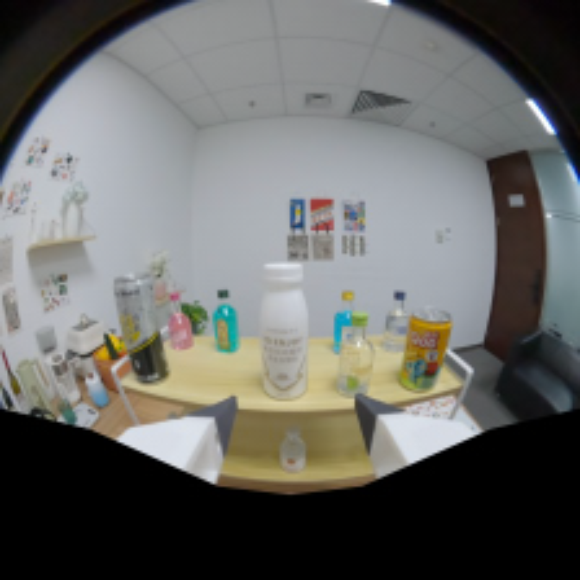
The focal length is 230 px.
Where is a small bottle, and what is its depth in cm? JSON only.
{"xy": [358, 356], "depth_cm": 22.4}
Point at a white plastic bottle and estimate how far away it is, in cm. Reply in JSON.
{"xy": [286, 312], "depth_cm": 21.6}
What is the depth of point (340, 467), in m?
0.278
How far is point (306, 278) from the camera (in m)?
2.067
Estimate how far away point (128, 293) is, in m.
0.212
